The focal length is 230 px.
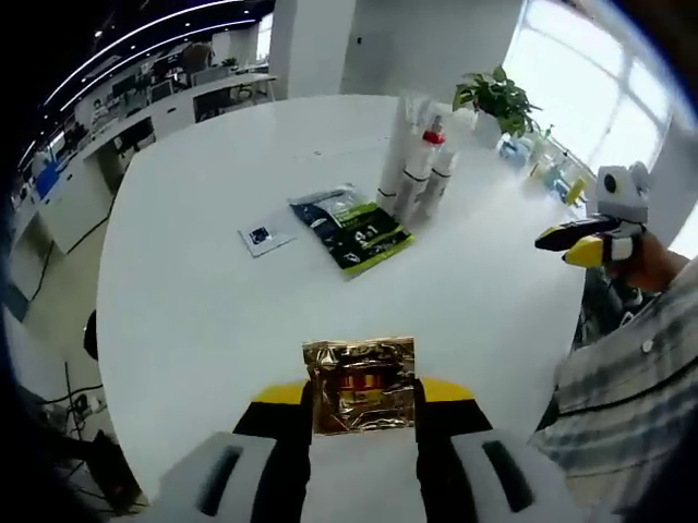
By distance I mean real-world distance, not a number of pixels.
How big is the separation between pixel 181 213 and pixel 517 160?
101.8 cm

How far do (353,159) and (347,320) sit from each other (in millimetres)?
338

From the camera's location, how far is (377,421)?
0.109m

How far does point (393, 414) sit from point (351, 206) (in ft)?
0.928

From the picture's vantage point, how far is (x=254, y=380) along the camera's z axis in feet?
0.603

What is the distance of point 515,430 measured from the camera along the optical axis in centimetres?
17.6

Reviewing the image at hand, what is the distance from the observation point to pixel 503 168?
59.6cm

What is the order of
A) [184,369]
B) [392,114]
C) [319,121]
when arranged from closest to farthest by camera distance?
[184,369] → [319,121] → [392,114]

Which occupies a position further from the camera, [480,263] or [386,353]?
[480,263]

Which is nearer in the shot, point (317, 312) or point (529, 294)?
point (317, 312)

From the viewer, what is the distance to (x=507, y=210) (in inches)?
16.77

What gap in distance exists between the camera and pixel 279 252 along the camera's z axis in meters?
0.270

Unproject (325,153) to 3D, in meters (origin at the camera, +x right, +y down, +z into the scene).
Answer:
(-0.070, -0.255, 0.426)

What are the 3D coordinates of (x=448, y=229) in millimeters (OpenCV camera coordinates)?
(142, -75, 343)

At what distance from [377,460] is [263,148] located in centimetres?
56.7

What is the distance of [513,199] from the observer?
18.43 inches

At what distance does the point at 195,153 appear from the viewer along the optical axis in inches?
15.97

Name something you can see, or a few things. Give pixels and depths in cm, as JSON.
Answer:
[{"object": "green pack", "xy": [354, 226], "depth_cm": 30.4}, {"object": "gold packet", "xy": [360, 384], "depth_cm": 11.5}]
